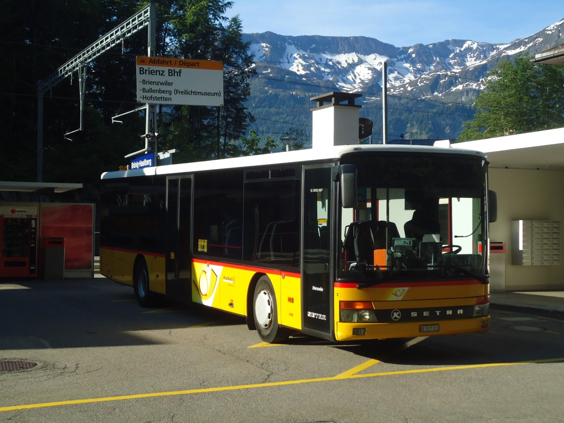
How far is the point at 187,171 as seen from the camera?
12719 mm

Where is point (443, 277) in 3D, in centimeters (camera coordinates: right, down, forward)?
(194, 79, 855)

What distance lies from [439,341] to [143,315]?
222 inches

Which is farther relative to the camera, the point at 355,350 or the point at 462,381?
the point at 355,350

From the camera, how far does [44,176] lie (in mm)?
40781

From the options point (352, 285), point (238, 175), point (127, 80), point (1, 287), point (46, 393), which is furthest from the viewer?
point (127, 80)

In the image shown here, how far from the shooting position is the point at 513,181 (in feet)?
59.5

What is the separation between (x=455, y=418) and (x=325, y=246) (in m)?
3.01

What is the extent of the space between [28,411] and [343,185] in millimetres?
3964

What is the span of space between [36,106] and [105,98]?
11.2 metres

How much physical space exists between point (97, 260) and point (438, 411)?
26426 millimetres

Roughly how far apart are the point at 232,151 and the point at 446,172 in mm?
46751

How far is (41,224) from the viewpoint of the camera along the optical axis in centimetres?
2211

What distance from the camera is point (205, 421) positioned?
19.5 feet

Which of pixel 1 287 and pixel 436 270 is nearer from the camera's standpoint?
pixel 436 270

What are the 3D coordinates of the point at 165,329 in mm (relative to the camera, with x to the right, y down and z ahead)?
(-1861, 1883, 11320)

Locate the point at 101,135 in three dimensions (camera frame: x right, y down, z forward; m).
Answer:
(-11.30, -4.77, 44.41)

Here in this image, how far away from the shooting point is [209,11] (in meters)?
58.5

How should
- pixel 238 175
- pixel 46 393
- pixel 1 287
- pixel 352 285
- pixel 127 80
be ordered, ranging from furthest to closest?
pixel 127 80, pixel 1 287, pixel 238 175, pixel 352 285, pixel 46 393

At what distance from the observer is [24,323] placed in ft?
38.7

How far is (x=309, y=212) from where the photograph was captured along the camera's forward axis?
902 centimetres

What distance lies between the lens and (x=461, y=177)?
8.97 metres
